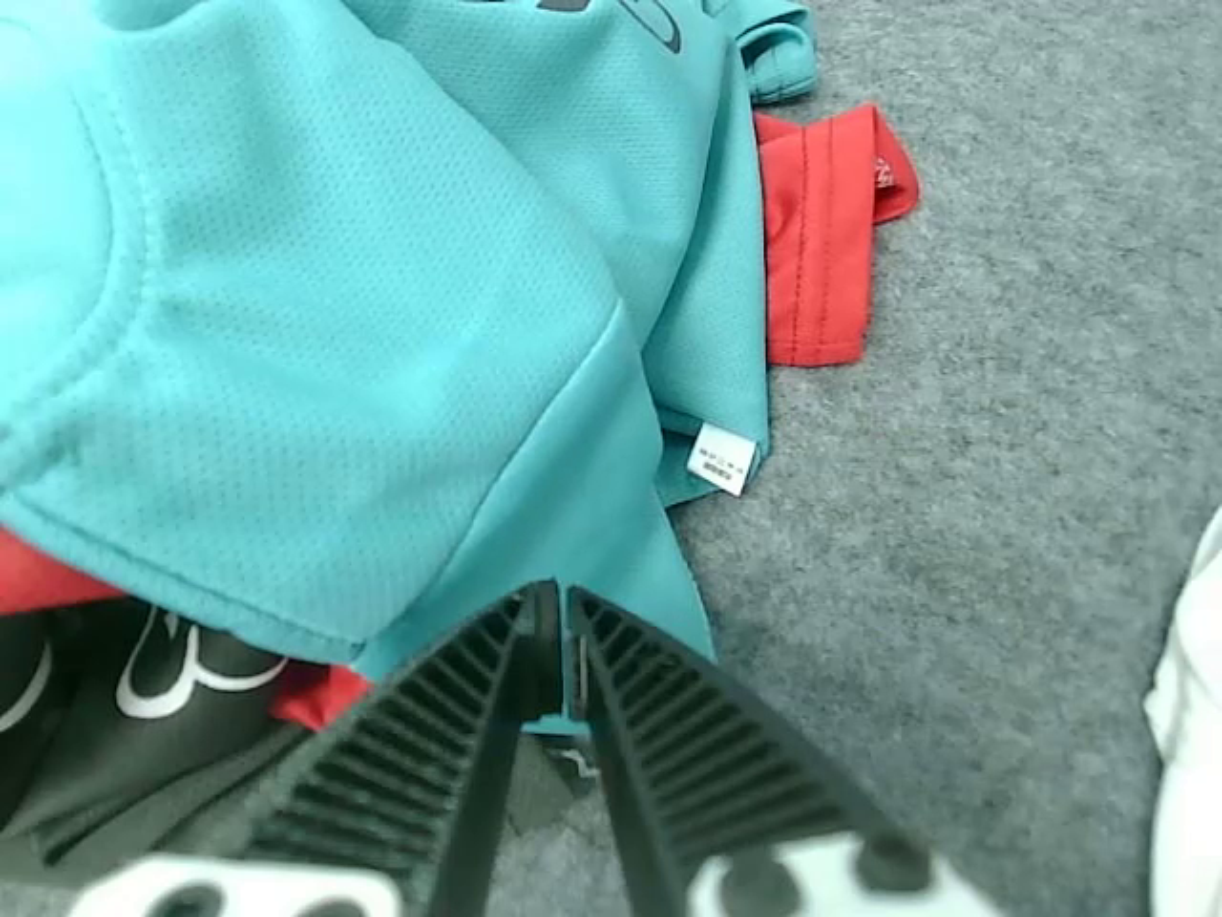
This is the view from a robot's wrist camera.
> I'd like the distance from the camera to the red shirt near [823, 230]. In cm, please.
The estimated depth of the red shirt near [823, 230] from the camera is 21.0 centimeters.
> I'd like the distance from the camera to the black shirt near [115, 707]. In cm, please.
The estimated depth of the black shirt near [115, 707] from the camera is 14.0 centimeters.
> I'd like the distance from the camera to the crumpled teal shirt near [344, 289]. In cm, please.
The estimated depth of the crumpled teal shirt near [344, 289] from the camera is 12.0 centimeters.
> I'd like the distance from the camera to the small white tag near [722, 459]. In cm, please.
The estimated depth of the small white tag near [722, 459] from the camera is 19.3 centimeters.
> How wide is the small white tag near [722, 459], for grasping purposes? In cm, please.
The small white tag near [722, 459] has a width of 1.4 centimeters.
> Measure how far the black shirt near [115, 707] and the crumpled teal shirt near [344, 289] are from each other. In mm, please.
Straight-line distance, the black shirt near [115, 707] to the crumpled teal shirt near [344, 289]: 80 millimeters.
